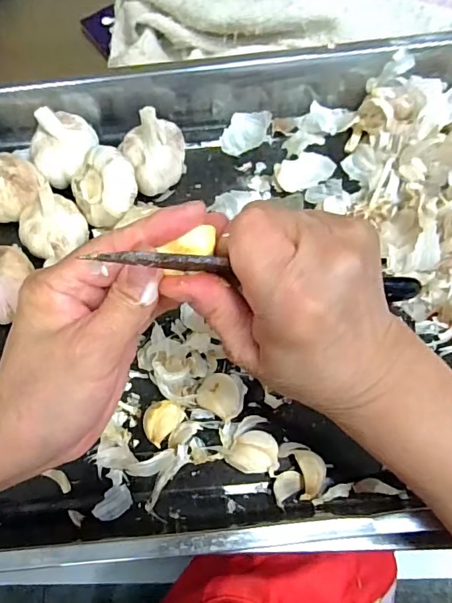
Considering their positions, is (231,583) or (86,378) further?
(231,583)

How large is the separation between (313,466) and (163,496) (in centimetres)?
10.4

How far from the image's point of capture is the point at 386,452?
23.7 centimetres

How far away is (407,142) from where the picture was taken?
0.448 metres

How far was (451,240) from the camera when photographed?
1.324ft

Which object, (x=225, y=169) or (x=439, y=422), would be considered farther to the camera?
(x=225, y=169)

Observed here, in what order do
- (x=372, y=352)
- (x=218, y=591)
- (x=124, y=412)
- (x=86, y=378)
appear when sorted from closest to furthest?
(x=86, y=378) < (x=372, y=352) < (x=124, y=412) < (x=218, y=591)

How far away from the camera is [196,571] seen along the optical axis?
527 mm

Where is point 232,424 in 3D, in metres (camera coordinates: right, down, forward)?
(0.004, 0.091, 0.331)

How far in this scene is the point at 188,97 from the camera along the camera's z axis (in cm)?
48.8

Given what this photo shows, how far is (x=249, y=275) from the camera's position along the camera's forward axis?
7.85 inches

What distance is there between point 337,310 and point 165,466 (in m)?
0.175

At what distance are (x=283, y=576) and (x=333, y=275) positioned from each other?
33.8 cm

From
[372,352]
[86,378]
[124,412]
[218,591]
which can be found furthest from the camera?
[218,591]

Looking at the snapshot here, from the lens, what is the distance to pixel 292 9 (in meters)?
0.456

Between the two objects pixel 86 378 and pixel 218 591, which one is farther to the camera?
pixel 218 591

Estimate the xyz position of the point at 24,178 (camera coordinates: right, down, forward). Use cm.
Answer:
(-16.5, -9.6, 38.6)

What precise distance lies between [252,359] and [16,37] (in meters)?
0.622

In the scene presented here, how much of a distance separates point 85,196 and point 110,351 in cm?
22.9

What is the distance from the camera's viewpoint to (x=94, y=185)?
38.6 cm

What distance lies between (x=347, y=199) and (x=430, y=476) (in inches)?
10.39

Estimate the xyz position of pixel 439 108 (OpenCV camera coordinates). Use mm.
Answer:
(166, -145, 452)

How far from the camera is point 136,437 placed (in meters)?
0.325
